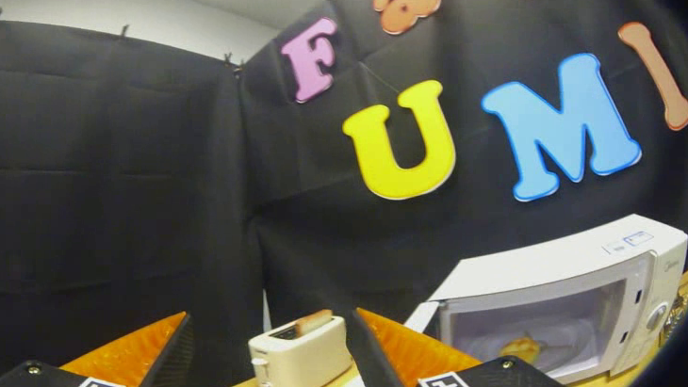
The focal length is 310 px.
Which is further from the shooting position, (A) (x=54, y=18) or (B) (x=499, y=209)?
(A) (x=54, y=18)

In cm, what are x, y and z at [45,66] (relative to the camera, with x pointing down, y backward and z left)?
(-49.7, -55.3, 92.0)

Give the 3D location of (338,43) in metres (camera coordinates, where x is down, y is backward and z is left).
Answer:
(-0.573, -0.927, -0.010)

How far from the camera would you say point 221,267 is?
0.905 meters

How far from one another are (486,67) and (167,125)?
3.245 ft

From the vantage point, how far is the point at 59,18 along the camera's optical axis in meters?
0.795

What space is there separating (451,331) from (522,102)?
1.859 feet

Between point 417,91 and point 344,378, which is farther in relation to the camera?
point 417,91

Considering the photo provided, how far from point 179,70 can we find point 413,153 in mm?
938

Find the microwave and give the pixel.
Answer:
[564,304]

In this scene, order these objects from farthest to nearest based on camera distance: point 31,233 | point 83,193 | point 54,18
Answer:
point 54,18
point 83,193
point 31,233

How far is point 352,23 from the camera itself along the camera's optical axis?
893 mm

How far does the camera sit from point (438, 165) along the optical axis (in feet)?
2.410

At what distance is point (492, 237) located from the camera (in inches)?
25.55

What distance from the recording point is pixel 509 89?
0.612m

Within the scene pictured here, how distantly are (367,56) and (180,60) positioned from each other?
0.746 metres

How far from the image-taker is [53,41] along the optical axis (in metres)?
0.574

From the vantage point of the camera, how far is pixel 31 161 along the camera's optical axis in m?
0.506
